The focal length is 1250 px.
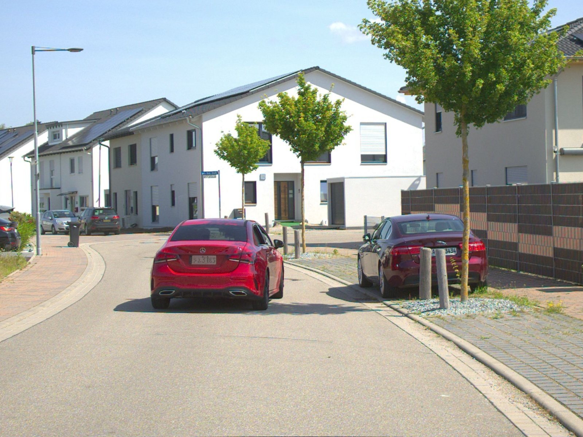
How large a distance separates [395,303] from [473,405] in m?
10.9

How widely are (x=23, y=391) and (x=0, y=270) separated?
1615cm

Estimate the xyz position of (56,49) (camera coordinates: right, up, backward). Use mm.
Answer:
(-7325, 5250, -38969)

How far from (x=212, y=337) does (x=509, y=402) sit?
5.78 m

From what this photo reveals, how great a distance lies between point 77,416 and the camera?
9.31 meters

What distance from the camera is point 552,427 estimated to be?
8.95m

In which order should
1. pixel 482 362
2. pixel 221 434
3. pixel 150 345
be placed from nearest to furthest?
pixel 221 434 < pixel 482 362 < pixel 150 345

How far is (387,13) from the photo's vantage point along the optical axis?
63.5ft

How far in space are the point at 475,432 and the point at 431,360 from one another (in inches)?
167

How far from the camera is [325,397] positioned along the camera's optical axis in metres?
10.3

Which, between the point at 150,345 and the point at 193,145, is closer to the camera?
the point at 150,345

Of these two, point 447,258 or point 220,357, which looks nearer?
point 220,357

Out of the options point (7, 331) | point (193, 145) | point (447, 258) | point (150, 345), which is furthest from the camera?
point (193, 145)

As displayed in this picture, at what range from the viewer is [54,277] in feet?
89.8

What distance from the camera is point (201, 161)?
66502 millimetres

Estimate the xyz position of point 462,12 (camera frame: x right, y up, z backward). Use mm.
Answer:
(2582, 3102, -18868)

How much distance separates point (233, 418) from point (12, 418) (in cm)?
161

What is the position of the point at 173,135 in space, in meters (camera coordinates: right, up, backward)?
(-6.74, 4.68, -71.09)

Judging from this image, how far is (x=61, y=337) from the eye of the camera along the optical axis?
15.1 meters

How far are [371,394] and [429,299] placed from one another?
11.0m

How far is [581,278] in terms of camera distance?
2291 cm

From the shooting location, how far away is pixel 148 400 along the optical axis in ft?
32.9
